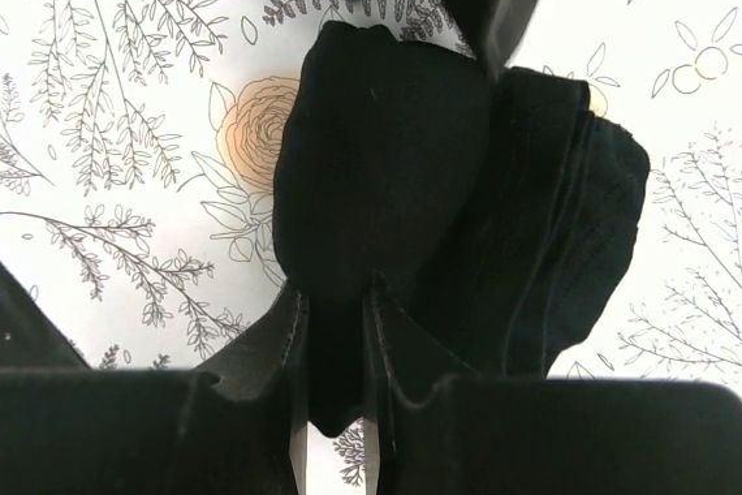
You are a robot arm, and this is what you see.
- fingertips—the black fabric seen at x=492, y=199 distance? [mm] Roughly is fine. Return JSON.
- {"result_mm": 50}
